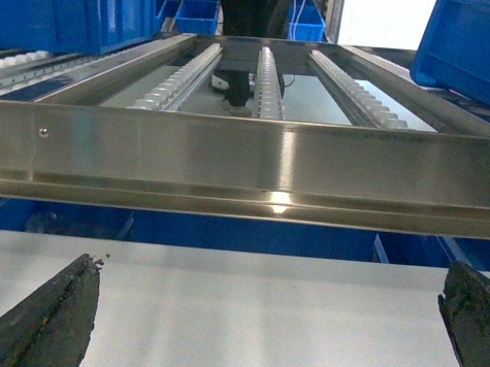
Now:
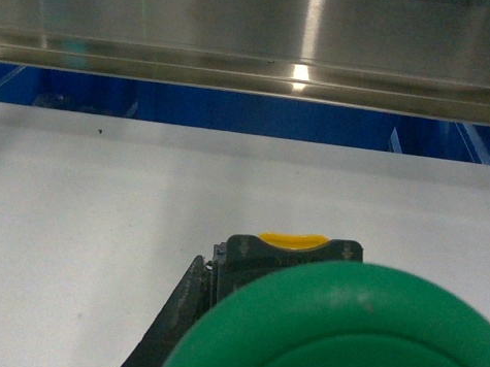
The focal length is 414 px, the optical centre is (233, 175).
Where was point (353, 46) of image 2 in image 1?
[332, 177]
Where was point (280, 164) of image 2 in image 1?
[276, 279]
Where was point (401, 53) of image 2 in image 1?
[373, 180]
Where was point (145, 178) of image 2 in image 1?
[152, 300]
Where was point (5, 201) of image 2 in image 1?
hidden
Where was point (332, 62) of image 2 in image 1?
[313, 189]
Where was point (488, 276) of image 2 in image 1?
out of view
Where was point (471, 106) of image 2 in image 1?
[439, 221]
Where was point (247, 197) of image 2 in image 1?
[248, 313]
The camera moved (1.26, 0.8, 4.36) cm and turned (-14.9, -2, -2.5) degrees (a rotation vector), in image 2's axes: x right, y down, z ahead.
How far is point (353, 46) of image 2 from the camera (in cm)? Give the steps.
In image 1: (332, 177)
Lens distortion: small
Corrected for the turn = (332, 177) rotated by (14.9, 2, 2.5) degrees = (353, 71)
Parallax in y = 71 - 46 = 25 px
Pixels from centre = 71 - 175 = -104 px
Depth = (focal length · move down - pixels from centre · move ahead) / parallax = (414 · 0.8 - (-104) · 4.36) / 25 = (331.2 - (-453.44)) / 25 = 784.64 / 25 = 31.4 cm
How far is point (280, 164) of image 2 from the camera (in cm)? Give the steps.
In image 1: (276, 279)
Lens distortion: small
Corrected for the turn = (276, 279) rotated by (14.9, 2, 2.5) degrees = (287, 171)
Parallax in x = 287 - 280 = 7 px, too small to triangulate
Depth by eye ≈ 40.5 cm
